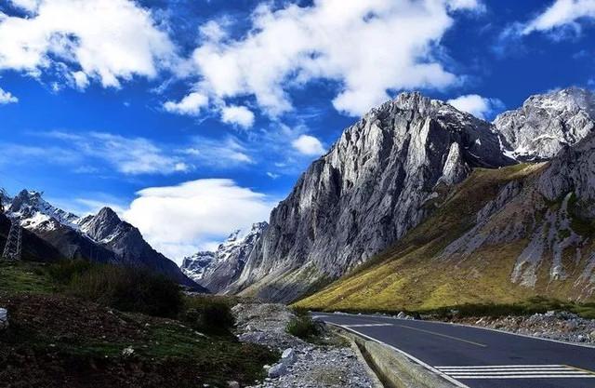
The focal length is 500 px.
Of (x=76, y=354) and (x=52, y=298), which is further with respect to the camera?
(x=52, y=298)

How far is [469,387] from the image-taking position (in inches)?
541

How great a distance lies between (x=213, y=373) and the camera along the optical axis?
1550 cm

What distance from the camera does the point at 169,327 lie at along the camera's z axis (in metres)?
21.5

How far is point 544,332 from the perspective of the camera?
1191 inches

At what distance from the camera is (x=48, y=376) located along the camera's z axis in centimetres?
1182

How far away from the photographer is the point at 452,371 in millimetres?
16469

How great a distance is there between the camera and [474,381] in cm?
1459

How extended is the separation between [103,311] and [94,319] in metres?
1.90

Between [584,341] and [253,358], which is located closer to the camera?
[253,358]

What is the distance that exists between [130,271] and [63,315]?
12.4 metres

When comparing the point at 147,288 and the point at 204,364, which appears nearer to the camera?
the point at 204,364

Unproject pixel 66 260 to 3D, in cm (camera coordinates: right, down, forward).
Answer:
(-1887, 539, 4053)

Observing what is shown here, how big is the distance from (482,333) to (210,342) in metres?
17.9

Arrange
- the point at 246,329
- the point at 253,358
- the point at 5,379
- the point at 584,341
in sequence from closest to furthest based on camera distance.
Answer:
the point at 5,379
the point at 253,358
the point at 584,341
the point at 246,329

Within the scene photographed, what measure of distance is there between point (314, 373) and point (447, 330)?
1887 centimetres

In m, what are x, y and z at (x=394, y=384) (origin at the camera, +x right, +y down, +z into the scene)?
(3.24, 6.35, 16.55)

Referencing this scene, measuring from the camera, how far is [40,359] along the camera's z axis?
1246 cm

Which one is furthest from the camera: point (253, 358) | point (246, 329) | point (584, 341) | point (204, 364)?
point (246, 329)

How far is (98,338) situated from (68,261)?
1023 inches

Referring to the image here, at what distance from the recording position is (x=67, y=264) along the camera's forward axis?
3794cm

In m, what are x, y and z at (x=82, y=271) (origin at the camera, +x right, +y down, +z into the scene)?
(-15.38, 5.51, 35.47)

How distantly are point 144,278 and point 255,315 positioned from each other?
53.9 feet
